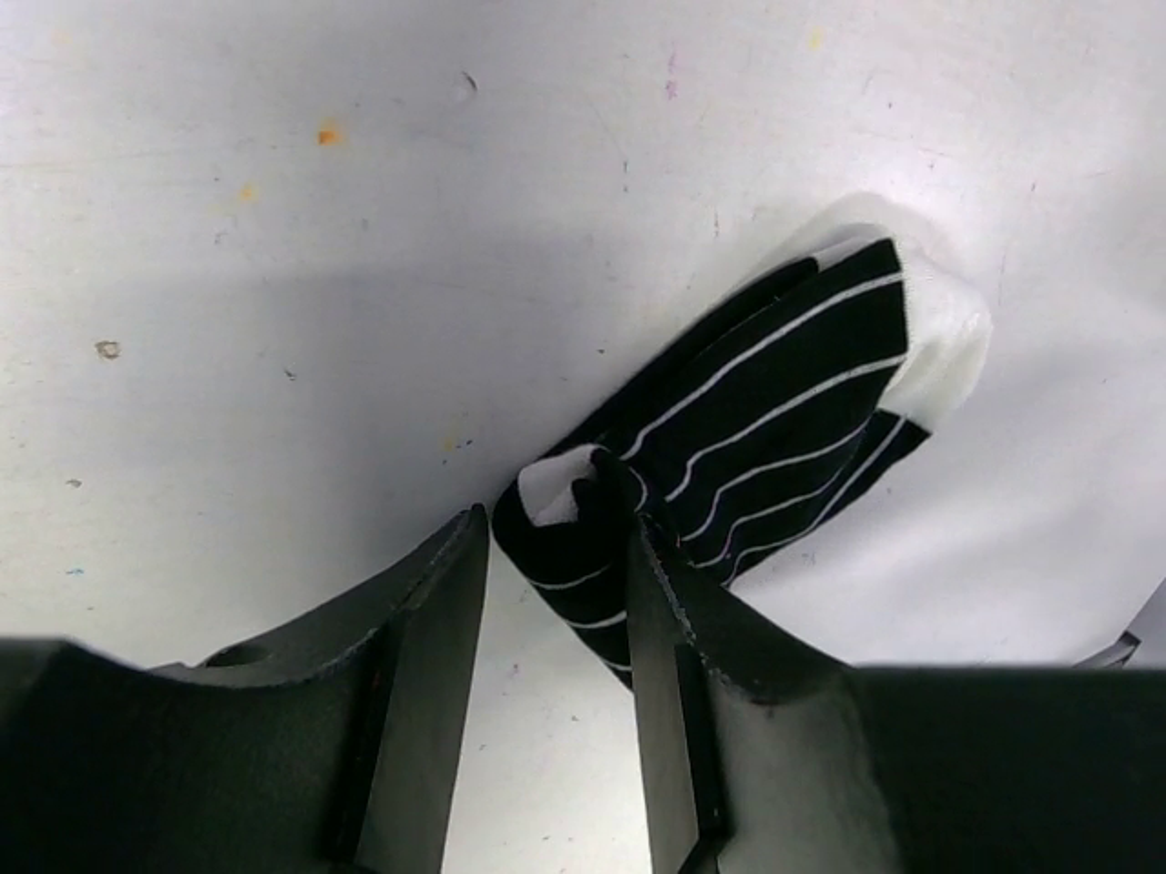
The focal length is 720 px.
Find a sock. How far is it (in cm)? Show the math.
Pixel: (762, 423)
Edge pixels: (549, 602), (940, 272)
Apparent size = √((940 − 549)² + (602 − 272)²) = 512 px
Physical size ≈ 11.7 cm
Distance = focal length × physical size ÷ apparent size = 720 × 11.7 ÷ 512 = 16.5 cm
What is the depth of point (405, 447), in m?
0.133
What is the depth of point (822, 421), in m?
0.162
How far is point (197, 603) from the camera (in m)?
0.129
